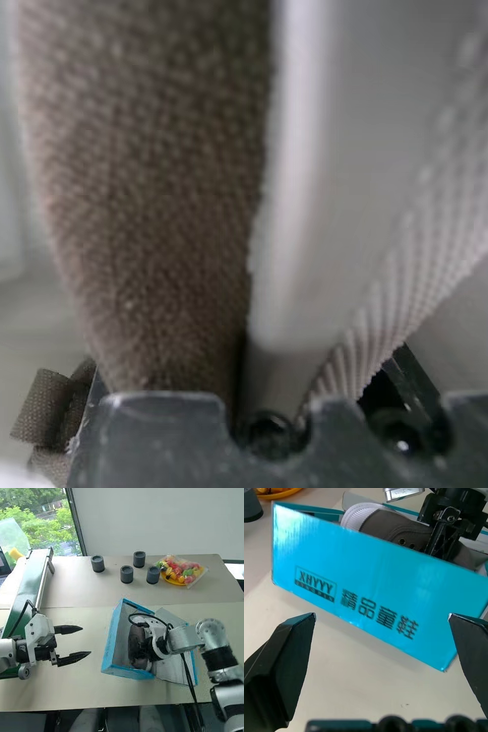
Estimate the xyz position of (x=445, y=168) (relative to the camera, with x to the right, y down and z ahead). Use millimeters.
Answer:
(26, -10, 54)

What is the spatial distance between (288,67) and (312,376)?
0.161 ft

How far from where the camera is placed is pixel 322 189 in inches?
2.12

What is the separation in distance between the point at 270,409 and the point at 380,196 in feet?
0.14

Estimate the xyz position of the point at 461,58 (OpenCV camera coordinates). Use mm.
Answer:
(25, -21, 48)

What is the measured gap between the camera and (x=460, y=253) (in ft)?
0.21

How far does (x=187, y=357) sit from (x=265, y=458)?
0.81 inches

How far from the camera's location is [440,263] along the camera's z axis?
63 mm

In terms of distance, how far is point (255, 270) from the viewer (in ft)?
0.20

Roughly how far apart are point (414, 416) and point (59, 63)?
67 millimetres

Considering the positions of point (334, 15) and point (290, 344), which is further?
point (290, 344)

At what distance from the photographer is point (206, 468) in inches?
1.83

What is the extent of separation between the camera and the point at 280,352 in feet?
0.22

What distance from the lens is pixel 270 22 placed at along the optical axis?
0.05 meters

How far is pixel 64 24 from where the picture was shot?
0.148 feet

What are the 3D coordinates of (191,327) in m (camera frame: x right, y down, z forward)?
(-0.008, 0.013, 0.063)

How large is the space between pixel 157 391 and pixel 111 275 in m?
0.02

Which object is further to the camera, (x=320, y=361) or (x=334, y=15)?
(x=320, y=361)

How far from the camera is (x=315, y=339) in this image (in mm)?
66

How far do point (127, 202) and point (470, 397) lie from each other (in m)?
0.05
